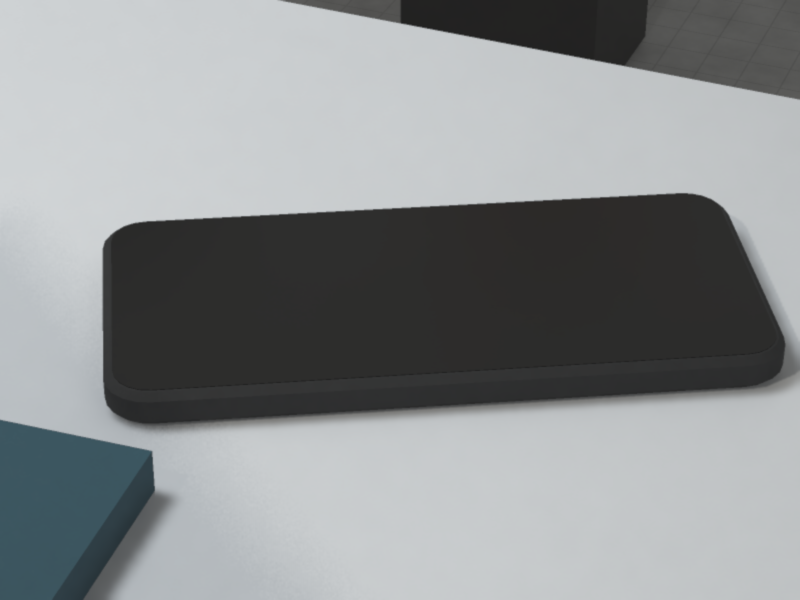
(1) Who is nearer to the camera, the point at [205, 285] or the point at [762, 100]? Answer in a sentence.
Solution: Comparing the point at [205, 285] with the point at [762, 100], the nearer to the camera is the point at [205, 285].
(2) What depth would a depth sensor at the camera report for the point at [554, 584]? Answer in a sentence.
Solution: In this image, the depth of the point at [554, 584] is roughly 16.2 inches.
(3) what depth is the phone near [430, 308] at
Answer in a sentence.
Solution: The distance between the camera and the phone near [430, 308] comes out to 18.7 inches.
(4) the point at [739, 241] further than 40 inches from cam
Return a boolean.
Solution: false
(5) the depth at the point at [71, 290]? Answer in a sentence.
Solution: The point at [71, 290] is at a depth of 19.5 inches.
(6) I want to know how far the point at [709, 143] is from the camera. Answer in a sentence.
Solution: From where the picture was taken, the point at [709, 143] is about 21.7 inches away.
